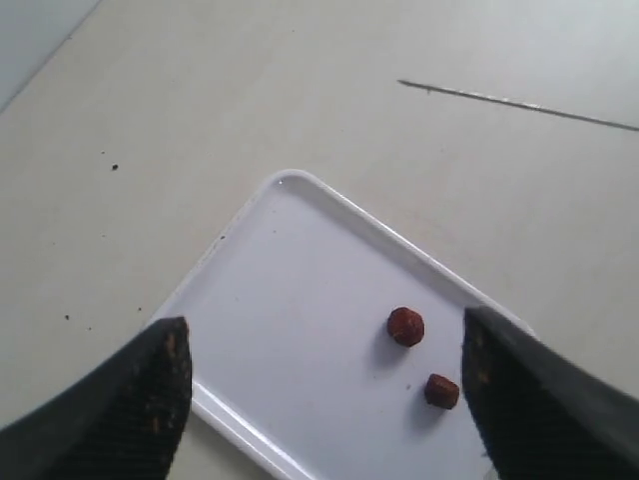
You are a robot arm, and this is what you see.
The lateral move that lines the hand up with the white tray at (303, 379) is 13 millimeters left.
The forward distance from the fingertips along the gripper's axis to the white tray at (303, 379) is 202 millimeters.
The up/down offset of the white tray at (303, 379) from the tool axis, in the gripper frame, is 171 millimeters down.
